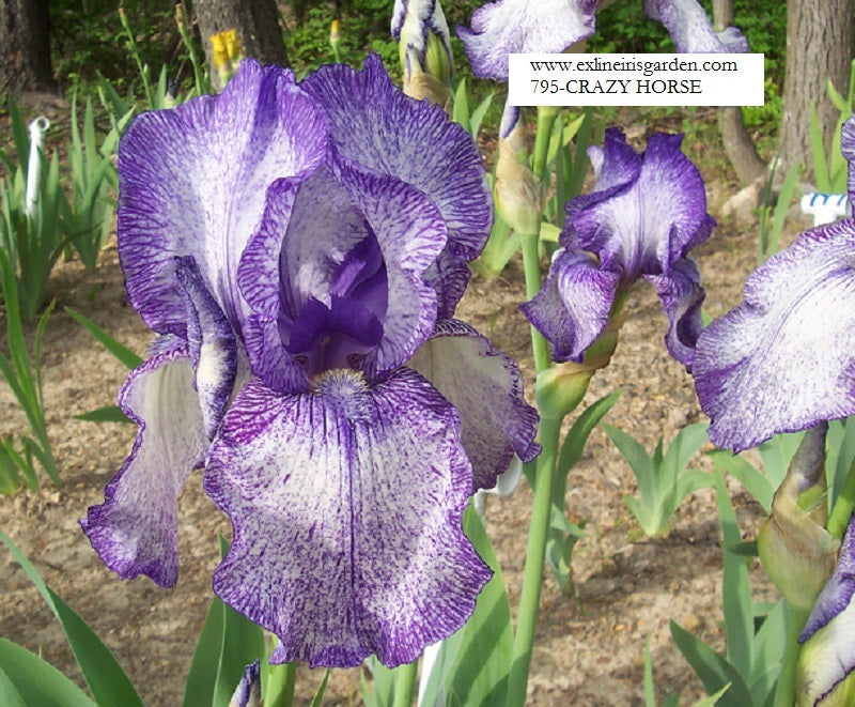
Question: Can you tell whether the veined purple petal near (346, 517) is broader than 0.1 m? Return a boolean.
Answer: False

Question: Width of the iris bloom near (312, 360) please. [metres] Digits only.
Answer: 0.105

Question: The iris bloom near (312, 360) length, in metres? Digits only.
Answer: 0.164

